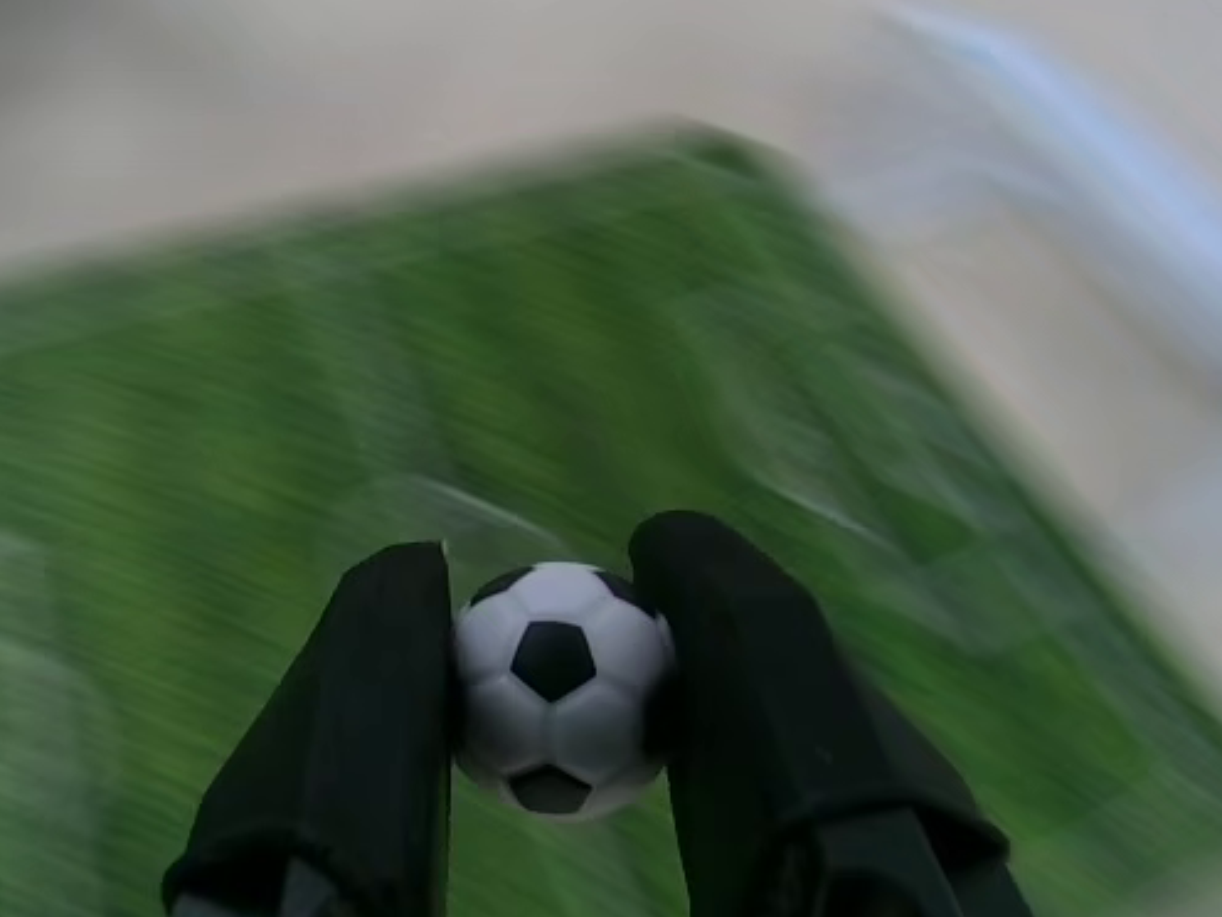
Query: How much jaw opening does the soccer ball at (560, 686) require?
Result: approximately 1.7 centimeters
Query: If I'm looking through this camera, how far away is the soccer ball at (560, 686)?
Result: approximately 8.1 centimeters
